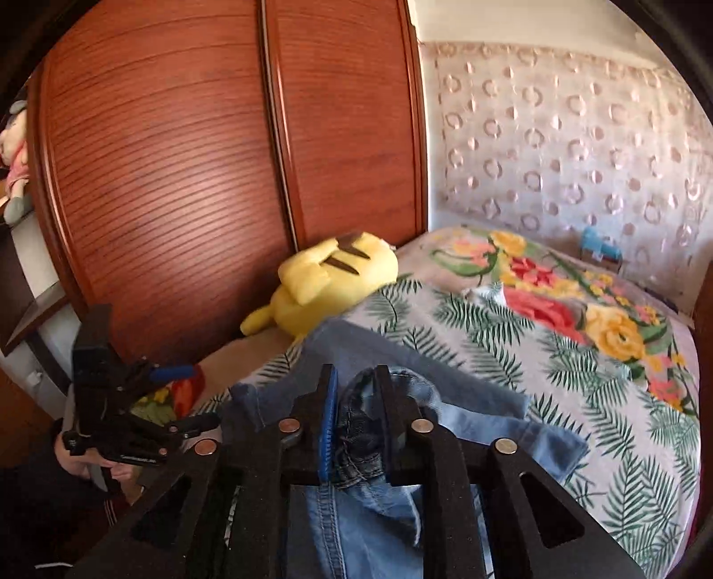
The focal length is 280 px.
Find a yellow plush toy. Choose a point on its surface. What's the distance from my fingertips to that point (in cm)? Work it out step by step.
Where the fingertips would meet: at (353, 384), depth ~ 12.9 cm
Yellow plush toy: at (328, 278), depth ~ 67.3 cm
Forward = object depth - fingertip depth = 67.3 - 12.9 = 54.4 cm
Right of the fingertips ~ -5.8 cm
Down from the fingertips ~ -10.7 cm
Total distance = sqrt(forward**2 + right**2 + down**2) = sqrt(54.4**2 + (-5.8)**2 + (-10.7)**2) = 55.7 cm
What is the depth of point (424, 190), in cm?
125.4
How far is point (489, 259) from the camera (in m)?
1.009
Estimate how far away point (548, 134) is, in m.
1.203
